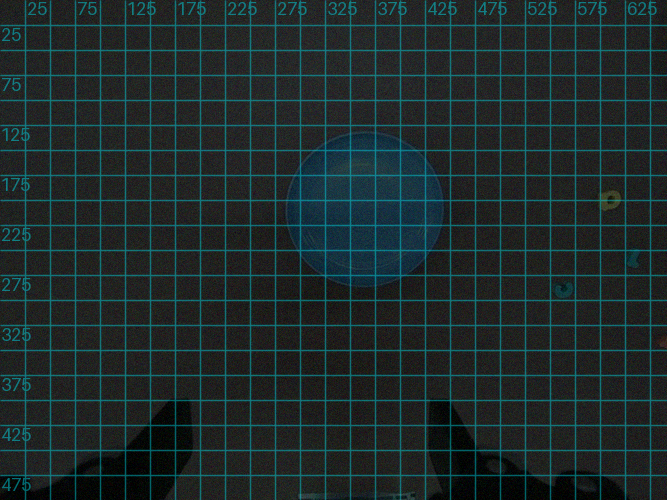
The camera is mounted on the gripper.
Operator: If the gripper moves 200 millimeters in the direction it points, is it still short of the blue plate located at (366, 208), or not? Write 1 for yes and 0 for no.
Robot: 1
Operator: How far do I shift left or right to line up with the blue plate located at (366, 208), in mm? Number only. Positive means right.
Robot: 48
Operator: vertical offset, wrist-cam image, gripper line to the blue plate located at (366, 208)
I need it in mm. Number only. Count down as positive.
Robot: -89
